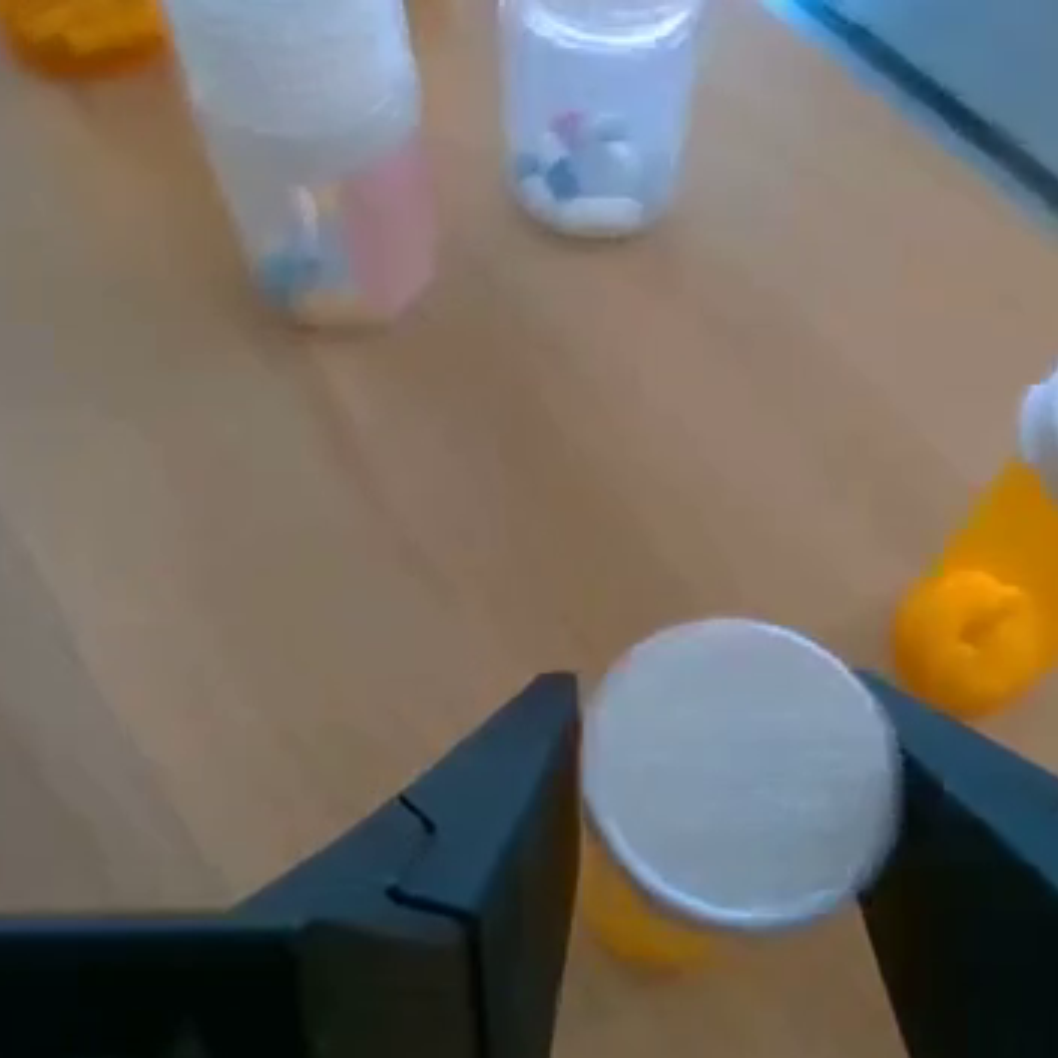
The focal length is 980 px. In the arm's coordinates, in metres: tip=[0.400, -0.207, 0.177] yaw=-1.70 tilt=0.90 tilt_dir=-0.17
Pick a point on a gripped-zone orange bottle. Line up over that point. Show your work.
Gripped-zone orange bottle: pixel (743, 764)
Going straight down, the gripper lands at: (723, 710)
Gap right in the picture ≈ -0.002 m
Gap up in the picture ≈ -0.014 m
Picture right, in the arm's axes = (cos(yaw), sin(yaw)) = (cos(-1.70), sin(-1.70)) = (-0.129, -0.992)
Picture up, in the arm's axes = (-sin(yaw), cos(yaw)) = (0.992, -0.129)
Move = gap right × picture right + gap up × picture up = -0.002 × (-0.129, -0.992) + (-0.014) × (0.992, -0.129) = (-0.014, 0.004) m
New position = tip + move = (0.400, -0.207) + (-0.014, 0.004) = (0.386, -0.203) m
Length of the move = √((-0.014)² + 0.004²) = 0.015 m
Lined up to begin with (within 0.02 m)? 0.015 < 0.02, so yes
